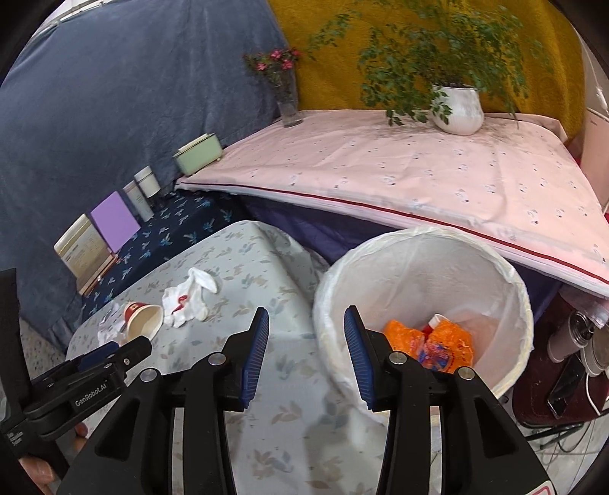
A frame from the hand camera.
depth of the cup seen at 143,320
30.6 centimeters

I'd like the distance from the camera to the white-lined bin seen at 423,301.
37.0 centimeters

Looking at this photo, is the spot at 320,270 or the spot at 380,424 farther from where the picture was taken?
The spot at 320,270

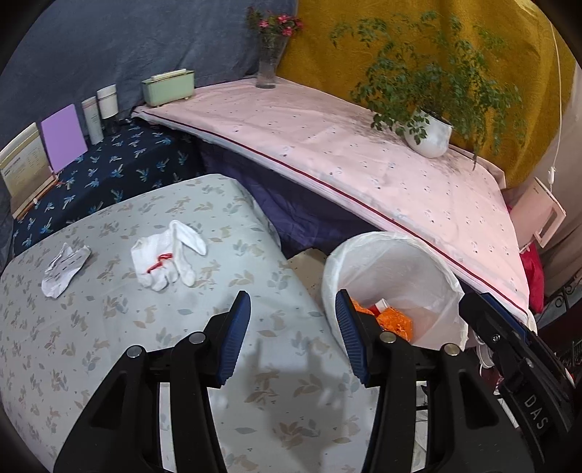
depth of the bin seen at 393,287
42.5 centimeters

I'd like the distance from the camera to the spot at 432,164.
56.8 centimeters

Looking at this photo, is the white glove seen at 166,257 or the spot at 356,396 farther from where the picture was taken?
The white glove seen at 166,257

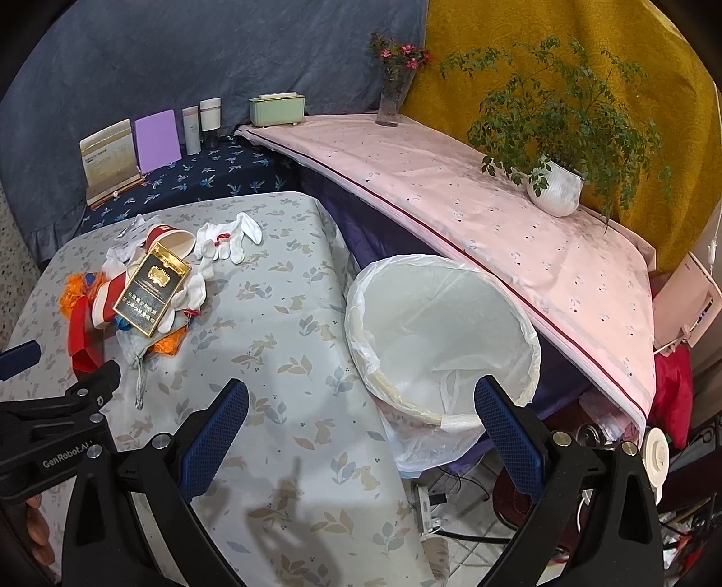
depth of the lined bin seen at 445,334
47.3 centimeters

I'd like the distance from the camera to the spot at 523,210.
56.1 centimeters

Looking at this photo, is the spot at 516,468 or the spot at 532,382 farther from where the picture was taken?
The spot at 532,382

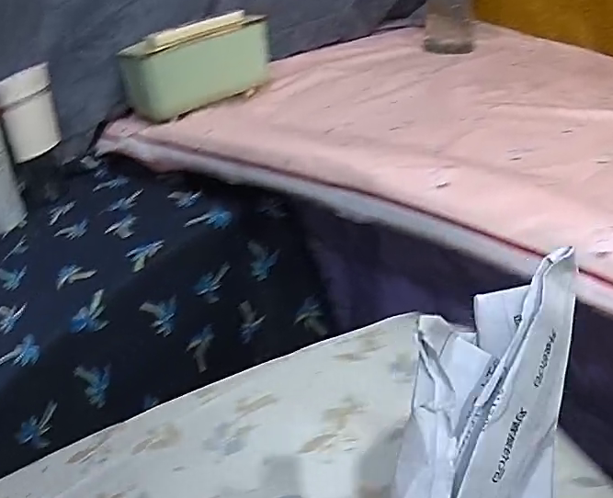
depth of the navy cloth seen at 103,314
55.5 centimeters

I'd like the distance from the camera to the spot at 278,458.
30.7 centimeters

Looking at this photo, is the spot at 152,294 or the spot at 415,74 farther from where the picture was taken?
The spot at 415,74

